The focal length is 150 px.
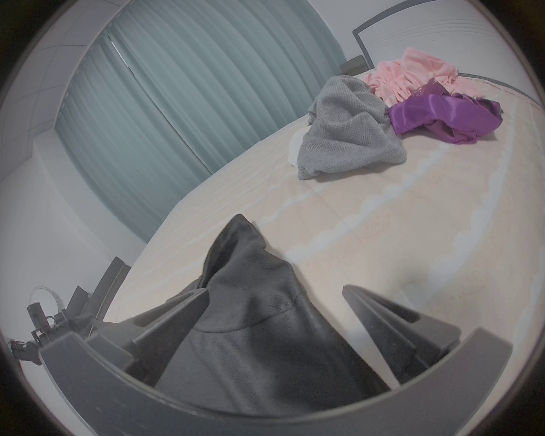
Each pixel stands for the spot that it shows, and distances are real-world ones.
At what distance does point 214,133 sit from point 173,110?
46.4 centimetres

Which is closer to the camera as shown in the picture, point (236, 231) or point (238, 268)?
point (238, 268)

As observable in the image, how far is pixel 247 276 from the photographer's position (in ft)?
0.38

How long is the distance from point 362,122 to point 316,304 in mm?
198

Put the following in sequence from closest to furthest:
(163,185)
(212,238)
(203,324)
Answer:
(203,324), (212,238), (163,185)

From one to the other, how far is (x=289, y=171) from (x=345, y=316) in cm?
24.2

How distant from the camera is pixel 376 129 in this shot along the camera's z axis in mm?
127

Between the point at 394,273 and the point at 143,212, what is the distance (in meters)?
2.30

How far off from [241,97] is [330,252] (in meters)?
1.41

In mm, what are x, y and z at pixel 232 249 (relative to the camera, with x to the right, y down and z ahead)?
(-44, 35, 159)

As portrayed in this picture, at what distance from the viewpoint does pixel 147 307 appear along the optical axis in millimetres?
202

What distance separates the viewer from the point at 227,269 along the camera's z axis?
0.13m

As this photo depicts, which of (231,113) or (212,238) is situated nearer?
(212,238)

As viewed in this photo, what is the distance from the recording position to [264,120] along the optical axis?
1.15m

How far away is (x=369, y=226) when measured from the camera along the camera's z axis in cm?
10.5

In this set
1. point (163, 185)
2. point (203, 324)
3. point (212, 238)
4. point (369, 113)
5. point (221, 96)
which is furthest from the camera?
point (163, 185)

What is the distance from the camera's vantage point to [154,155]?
1.19 m

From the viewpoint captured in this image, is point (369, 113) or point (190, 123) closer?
point (369, 113)

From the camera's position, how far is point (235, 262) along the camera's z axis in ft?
0.41

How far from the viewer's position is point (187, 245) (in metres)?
0.29

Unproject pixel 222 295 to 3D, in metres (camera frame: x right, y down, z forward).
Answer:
(-0.043, 0.067, 0.117)

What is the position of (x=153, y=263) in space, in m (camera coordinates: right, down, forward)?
(-0.356, 0.135, 0.360)

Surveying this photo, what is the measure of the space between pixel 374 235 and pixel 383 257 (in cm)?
2.0
